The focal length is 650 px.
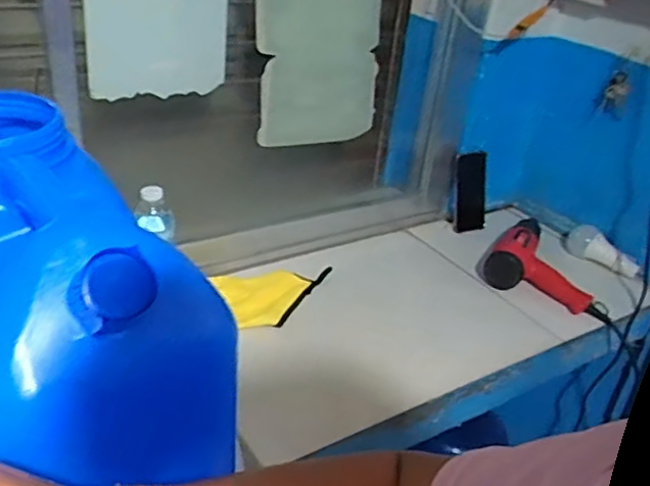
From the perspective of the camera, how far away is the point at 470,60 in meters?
1.297

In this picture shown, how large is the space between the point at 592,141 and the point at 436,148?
1.072 feet

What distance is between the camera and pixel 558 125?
132.1cm

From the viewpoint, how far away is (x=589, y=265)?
4.251 feet

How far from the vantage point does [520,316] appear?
1.182 m

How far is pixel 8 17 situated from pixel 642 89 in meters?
1.109

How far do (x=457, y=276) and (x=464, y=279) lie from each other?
0.017m

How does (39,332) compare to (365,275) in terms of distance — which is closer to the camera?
(39,332)

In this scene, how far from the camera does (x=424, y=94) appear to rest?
1556 mm

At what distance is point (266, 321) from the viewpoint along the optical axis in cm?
107.0

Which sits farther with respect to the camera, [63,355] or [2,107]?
[2,107]

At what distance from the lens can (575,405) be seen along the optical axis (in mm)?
1329

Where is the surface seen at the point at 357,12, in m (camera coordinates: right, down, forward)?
(0.055, -0.397, 1.126)

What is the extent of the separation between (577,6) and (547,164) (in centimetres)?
31.2

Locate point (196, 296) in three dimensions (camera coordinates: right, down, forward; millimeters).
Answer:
(-77, 32, 394)

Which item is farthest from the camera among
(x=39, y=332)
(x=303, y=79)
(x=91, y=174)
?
(x=303, y=79)

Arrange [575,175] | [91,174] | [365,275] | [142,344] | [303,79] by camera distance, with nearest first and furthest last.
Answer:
[142,344], [91,174], [303,79], [365,275], [575,175]

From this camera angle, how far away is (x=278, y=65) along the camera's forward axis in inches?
40.69

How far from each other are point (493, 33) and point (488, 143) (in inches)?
9.16

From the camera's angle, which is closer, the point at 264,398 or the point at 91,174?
the point at 91,174

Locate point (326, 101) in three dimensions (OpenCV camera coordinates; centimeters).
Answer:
(0.3, -24.7, 113.9)

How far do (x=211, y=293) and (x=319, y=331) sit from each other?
697 millimetres

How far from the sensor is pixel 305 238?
1.271 metres
